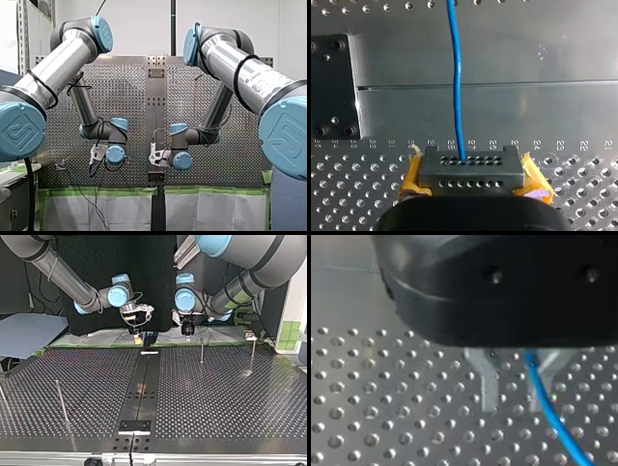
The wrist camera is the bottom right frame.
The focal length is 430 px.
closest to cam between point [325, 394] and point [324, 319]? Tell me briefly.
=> Looks like point [325, 394].
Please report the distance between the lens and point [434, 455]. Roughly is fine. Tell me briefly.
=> About 0.26 metres from the camera.
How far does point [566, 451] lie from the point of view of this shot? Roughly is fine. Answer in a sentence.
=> It's 0.28 metres away.
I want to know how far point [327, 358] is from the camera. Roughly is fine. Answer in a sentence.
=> I'd estimate 0.29 metres.
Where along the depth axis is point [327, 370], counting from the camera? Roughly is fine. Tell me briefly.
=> Maybe 0.29 metres.
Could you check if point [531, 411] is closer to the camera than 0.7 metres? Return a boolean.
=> true
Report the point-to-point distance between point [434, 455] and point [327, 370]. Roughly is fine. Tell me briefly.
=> Around 0.09 metres, point to point.
